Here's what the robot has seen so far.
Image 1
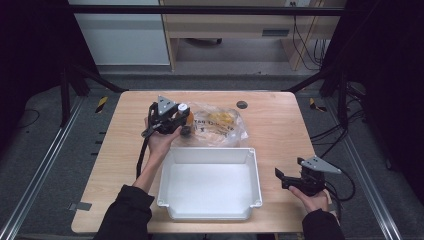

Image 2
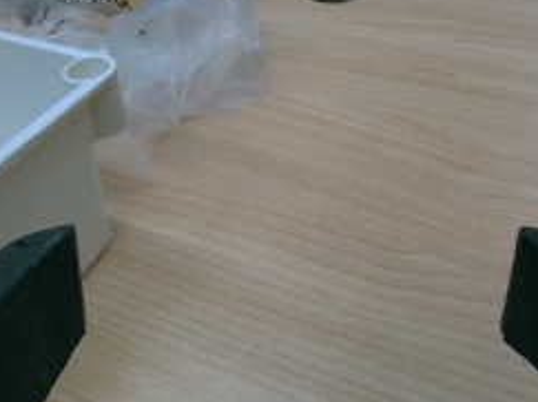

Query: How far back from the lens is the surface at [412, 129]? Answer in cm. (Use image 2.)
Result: 27.2 centimeters
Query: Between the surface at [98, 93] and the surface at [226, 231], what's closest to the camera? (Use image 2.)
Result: the surface at [98, 93]
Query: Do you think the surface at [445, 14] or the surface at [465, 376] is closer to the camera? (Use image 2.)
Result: the surface at [465, 376]
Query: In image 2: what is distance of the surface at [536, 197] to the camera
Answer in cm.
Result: 23.4 centimeters
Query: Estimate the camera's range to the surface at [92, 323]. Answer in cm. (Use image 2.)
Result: 18.6 centimeters
